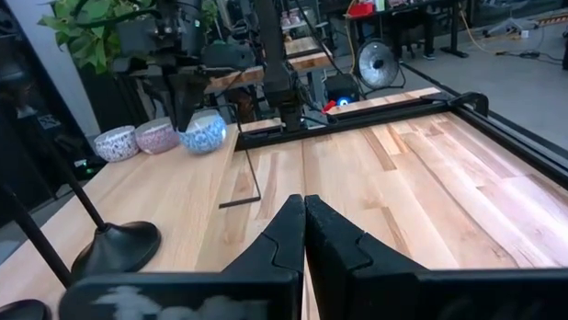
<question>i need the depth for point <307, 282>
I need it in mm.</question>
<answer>360 mm.</answer>
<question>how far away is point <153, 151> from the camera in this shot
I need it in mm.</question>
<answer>428 mm.</answer>
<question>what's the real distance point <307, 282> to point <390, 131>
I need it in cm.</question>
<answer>42.3 cm.</answer>
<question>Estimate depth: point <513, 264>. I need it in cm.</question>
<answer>32.4 cm.</answer>
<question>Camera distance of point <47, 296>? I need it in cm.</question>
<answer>22.0 cm.</answer>
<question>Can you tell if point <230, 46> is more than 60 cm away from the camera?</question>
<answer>No.</answer>
